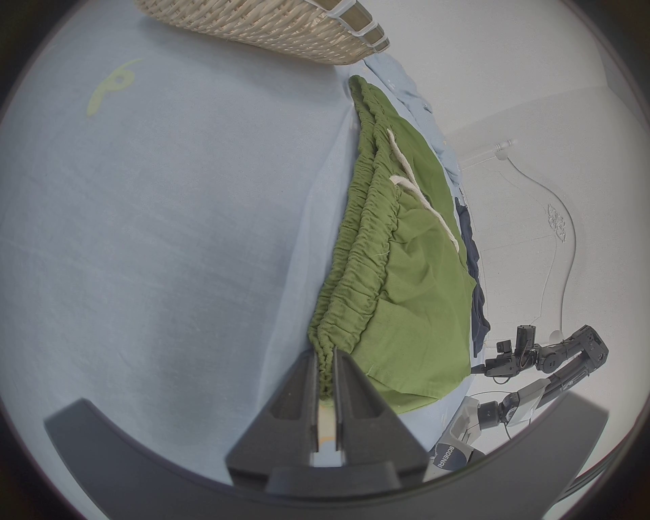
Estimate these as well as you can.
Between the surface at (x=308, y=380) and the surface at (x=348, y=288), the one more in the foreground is the surface at (x=308, y=380).
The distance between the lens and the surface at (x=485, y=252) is 0.791 m.
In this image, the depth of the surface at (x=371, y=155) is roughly 0.134 m.
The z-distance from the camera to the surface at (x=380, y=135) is 0.140 m.
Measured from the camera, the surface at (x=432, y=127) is 0.536 m away.
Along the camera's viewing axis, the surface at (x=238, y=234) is 0.070 m out.
